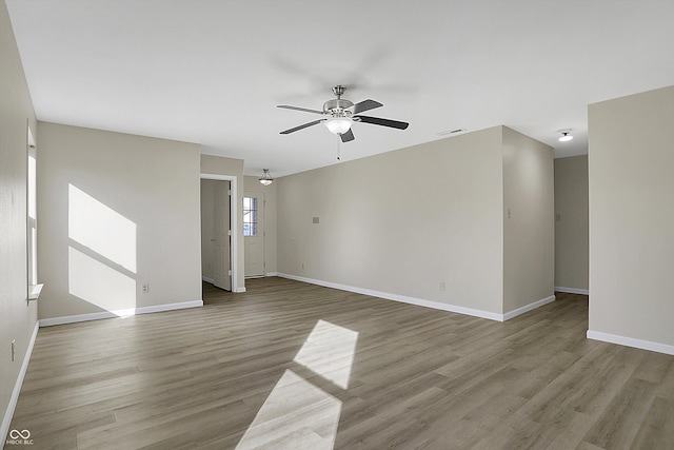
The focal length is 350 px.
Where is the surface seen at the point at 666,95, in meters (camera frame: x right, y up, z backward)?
(3.29, 1.29, -3.46)

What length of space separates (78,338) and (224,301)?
90.3 inches

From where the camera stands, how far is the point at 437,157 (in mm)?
5488

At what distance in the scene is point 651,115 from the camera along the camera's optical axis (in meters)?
3.55

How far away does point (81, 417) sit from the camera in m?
2.33

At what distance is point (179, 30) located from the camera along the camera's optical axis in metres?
2.42

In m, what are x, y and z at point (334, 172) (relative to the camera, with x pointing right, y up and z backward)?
(-0.06, 1.15, -7.57)

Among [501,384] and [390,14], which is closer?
[390,14]

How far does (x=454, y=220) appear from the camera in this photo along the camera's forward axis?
5285mm

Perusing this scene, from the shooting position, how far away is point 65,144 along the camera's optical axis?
4.61 meters

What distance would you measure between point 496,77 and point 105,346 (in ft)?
15.7

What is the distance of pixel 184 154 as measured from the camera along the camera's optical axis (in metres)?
5.52

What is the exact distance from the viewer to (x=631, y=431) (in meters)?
2.19

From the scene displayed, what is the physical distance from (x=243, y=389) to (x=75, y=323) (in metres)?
3.33

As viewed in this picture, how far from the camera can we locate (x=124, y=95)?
357cm

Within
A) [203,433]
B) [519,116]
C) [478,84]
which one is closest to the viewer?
[203,433]

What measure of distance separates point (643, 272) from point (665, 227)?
0.50 m

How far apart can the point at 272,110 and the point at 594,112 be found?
3.65 metres

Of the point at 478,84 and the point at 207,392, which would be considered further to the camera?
the point at 478,84

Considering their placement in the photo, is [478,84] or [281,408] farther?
[478,84]

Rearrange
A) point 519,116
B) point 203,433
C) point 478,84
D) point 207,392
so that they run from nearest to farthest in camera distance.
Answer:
point 203,433 < point 207,392 < point 478,84 < point 519,116

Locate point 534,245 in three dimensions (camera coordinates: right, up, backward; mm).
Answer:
(3068, -311, -5383)

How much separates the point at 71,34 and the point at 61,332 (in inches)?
138
